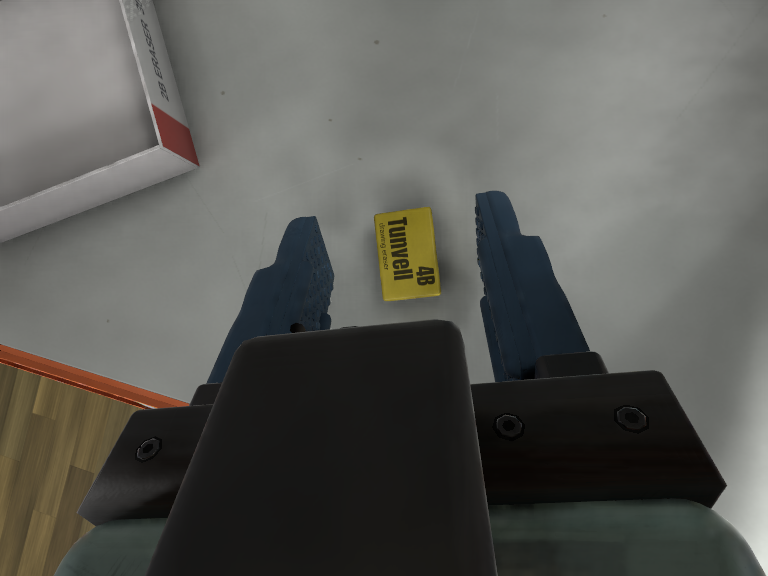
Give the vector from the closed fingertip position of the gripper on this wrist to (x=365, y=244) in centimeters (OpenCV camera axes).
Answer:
(-1.3, 0.0, 2.6)

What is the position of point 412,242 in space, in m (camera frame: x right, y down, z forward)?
(0.011, -0.018, 0.168)

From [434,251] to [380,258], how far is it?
0.84 inches

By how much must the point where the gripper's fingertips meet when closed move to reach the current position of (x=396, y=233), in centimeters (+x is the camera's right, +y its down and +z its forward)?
(-0.1, -0.3, 1.2)

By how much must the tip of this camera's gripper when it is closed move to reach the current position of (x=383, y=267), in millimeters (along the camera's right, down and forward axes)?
(-6, 10, 12)

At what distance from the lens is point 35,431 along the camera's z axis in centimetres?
125.3

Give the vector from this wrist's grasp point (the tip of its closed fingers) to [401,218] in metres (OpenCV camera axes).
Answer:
(0.001, -0.009, 0.012)

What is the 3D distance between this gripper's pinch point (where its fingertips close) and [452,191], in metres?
0.038

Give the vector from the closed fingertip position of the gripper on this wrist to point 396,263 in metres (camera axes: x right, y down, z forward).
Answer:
(-0.001, 0.009, 0.012)

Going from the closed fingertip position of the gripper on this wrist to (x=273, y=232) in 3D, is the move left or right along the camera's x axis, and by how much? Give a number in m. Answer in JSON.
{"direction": "left", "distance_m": 0.054}

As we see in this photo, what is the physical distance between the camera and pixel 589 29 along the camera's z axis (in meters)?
0.173

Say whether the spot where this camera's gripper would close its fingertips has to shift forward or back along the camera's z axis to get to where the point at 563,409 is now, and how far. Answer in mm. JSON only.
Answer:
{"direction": "back", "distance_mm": 90}

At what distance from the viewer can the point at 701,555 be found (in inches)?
1.94

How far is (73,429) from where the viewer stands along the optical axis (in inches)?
48.65

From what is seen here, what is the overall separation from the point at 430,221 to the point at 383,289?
0.032 metres

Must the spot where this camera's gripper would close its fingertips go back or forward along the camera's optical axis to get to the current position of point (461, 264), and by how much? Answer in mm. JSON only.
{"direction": "forward", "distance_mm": 20}

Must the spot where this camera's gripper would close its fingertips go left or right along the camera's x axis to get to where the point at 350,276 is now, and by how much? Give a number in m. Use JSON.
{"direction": "left", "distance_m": 0.020}

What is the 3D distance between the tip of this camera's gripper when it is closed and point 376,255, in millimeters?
27

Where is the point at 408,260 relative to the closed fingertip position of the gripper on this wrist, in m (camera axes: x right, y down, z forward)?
(0.004, 0.008, 0.011)

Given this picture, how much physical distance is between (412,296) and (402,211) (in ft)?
0.110
